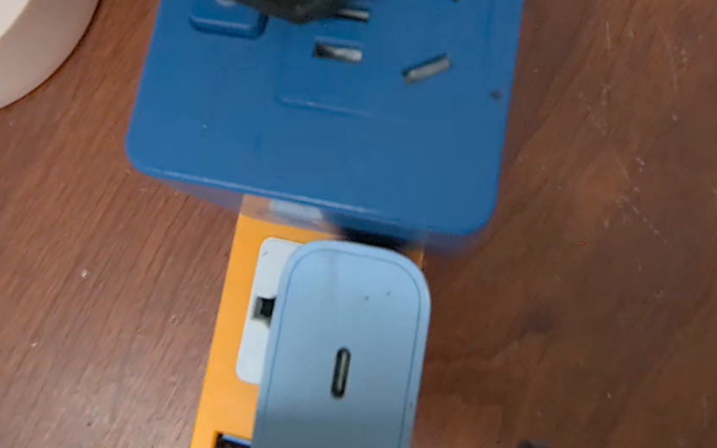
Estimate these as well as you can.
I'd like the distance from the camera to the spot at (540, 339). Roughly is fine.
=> About 172 mm.
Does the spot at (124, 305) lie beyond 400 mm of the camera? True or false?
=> False.
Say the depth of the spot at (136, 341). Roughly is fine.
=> About 179 mm.
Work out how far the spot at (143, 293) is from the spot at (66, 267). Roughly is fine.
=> About 26 mm.
